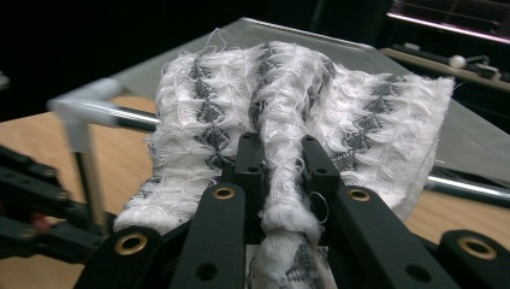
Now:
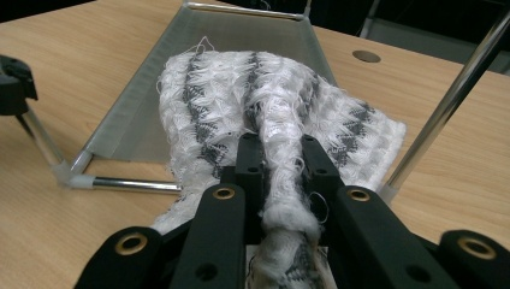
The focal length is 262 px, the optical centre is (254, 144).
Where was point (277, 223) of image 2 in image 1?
moved
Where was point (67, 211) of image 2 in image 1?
out of view
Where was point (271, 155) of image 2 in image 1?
moved
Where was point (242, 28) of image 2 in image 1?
hidden
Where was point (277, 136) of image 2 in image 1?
moved
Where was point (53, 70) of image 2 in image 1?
[111, 164]
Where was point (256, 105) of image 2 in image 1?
moved
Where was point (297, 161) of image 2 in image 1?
moved
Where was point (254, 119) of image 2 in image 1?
moved
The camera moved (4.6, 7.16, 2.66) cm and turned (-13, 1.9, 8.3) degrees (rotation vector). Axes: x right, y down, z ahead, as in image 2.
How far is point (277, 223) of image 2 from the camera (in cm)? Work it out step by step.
Match in image 1: it moved, so can't triangulate
Depth by eye ≈ 7.5 cm
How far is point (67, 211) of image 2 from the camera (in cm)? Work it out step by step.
Match in image 1: out of view, so can't triangulate
Depth by eye ≈ 19.6 cm
